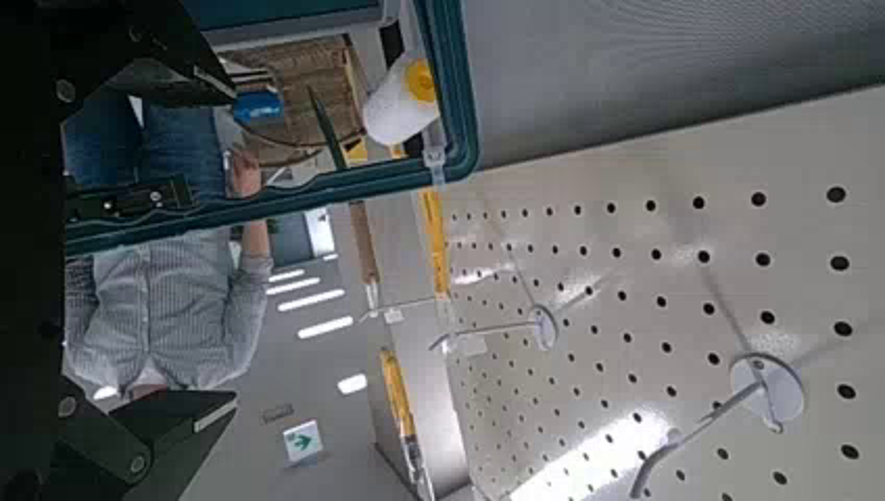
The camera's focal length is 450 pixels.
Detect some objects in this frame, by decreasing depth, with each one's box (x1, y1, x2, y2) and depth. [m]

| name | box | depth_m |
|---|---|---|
| green exit sign | [284, 422, 324, 466] | 3.196 |
| blue package | [232, 92, 282, 123] | 1.942 |
| metal pegboard hook | [428, 305, 559, 353] | 0.371 |
| white bottle | [363, 52, 440, 146] | 0.269 |
| white pegboard | [445, 88, 885, 501] | 0.263 |
| metal pegboard hook | [630, 353, 806, 499] | 0.222 |
| teal plastic bin | [67, 0, 478, 257] | 0.162 |

